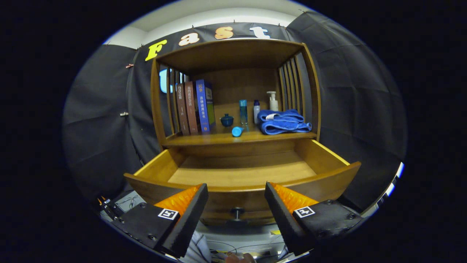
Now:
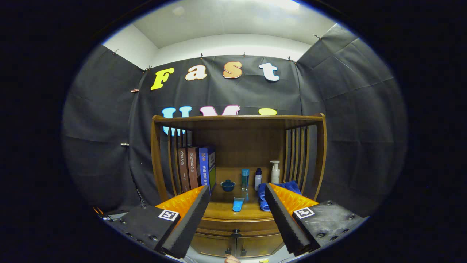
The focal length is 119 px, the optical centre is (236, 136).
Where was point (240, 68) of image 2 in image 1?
[231, 31]
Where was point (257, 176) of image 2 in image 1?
[255, 107]
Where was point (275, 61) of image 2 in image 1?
[265, 26]
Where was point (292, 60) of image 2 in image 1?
[282, 26]
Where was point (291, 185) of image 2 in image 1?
[291, 112]
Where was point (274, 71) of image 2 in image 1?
[265, 32]
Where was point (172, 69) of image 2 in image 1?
[165, 41]
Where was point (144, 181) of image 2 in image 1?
[146, 147]
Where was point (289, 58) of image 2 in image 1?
[278, 24]
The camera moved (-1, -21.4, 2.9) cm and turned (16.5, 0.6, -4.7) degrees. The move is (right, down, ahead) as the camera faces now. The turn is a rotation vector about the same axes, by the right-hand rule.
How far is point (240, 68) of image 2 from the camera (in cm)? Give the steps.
Same point in image 1: (231, 31)
Lens distortion: too large to triangulate
Depth by eye ≈ 111.0 cm
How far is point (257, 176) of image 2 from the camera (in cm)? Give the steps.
Same point in image 1: (255, 107)
Lens distortion: too large to triangulate
Depth by eye ≈ 59.0 cm
